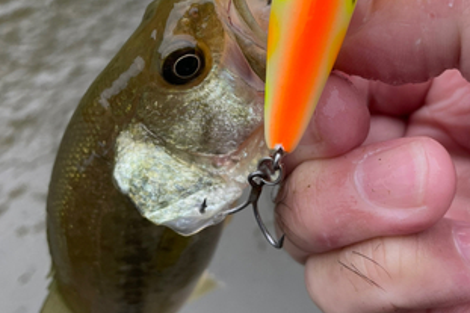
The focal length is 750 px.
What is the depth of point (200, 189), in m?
0.18
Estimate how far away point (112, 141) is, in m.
0.20
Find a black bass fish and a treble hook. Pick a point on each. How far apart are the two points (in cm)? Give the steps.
Black bass fish: pixel (156, 168), depth ~ 18.8 cm
Treble hook: pixel (257, 183), depth ~ 17.4 cm
Gap in the image plane ~ 2.5 cm
Depth gap = 18.8 - 17.4 = 1.4 cm
Total distance = sqrt(gap in the image plane**2 + depth gap**2) = sqrt(2.5**2 + 1.4**2) = 2.9 cm
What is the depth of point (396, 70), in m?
0.18
